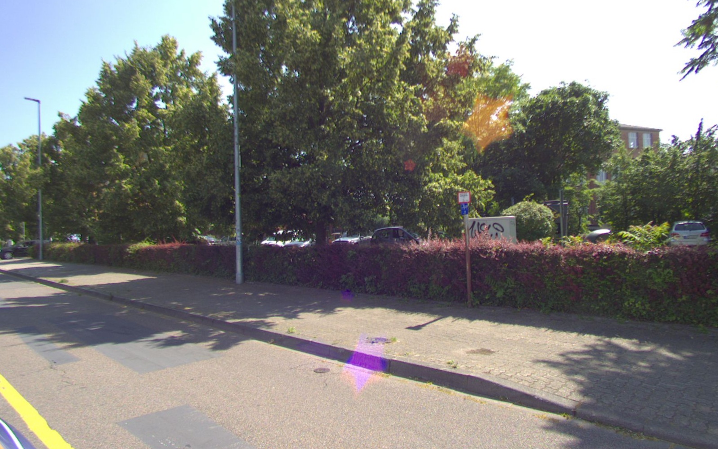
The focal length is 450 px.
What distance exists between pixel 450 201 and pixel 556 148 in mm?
11237

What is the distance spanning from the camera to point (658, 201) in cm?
2780

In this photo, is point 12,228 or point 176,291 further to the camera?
point 12,228

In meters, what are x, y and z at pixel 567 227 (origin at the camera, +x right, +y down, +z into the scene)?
(7.16, 0.08, 15.14)

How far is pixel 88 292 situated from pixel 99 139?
36.5ft

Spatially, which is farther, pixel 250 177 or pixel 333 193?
pixel 250 177

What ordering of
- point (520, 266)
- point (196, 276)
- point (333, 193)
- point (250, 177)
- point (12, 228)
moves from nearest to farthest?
point (520, 266)
point (333, 193)
point (250, 177)
point (196, 276)
point (12, 228)

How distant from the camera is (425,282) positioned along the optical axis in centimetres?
867

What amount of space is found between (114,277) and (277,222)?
24.9ft

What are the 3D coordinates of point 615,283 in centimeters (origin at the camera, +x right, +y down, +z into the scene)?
(375, 84, 641)

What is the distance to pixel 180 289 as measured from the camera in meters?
12.1

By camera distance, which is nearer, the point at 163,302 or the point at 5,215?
the point at 163,302

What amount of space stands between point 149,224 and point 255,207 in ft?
30.4

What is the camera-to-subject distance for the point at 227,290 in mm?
11644

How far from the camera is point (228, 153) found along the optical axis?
12864 mm

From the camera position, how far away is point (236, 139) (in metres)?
12.7

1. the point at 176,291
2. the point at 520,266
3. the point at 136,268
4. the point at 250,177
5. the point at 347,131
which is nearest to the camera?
the point at 520,266

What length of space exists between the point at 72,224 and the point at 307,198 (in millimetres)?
26098

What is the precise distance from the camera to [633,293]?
6.26 metres

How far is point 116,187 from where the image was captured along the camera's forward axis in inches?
775

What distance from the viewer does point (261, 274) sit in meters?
12.2

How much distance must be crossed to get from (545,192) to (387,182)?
33.5 ft

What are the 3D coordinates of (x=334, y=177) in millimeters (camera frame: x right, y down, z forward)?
(-608, -1157, 11328)
